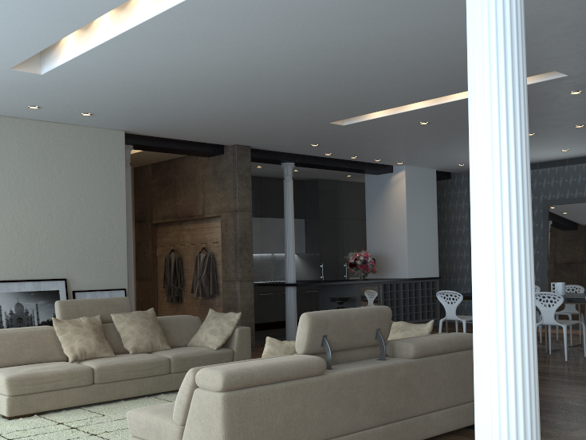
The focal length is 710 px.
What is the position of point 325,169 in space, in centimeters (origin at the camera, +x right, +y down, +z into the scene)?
(57, -88, 1244)

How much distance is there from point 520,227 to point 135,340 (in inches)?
221

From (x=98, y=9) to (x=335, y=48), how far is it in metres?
1.92

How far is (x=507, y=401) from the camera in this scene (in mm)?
1912

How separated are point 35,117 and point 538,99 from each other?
18.6 ft

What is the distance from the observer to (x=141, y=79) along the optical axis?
263 inches

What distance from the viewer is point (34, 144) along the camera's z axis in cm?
831

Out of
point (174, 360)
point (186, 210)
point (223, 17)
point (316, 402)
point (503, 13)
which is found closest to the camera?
point (503, 13)

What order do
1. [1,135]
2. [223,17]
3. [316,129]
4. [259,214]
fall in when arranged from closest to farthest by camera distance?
[223,17] < [1,135] < [316,129] < [259,214]

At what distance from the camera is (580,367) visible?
25.9 feet

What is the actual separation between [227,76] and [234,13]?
5.41 feet

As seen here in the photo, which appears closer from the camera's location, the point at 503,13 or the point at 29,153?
the point at 503,13

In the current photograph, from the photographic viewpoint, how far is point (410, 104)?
793 cm

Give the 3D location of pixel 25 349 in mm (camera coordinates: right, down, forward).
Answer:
(-2431, 1177, 6407)

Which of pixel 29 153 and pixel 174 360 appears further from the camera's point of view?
pixel 29 153

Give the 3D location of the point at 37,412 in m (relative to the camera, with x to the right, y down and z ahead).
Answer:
(-2.15, 1.62, 5.92)

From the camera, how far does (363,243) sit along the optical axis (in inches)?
605

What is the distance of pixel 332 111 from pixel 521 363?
6.55 m

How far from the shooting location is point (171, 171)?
1156cm

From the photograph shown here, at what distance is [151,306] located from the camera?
1195 cm

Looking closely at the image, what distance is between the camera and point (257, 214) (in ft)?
45.8

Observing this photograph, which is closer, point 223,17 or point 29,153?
point 223,17

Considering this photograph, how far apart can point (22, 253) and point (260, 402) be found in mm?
5304
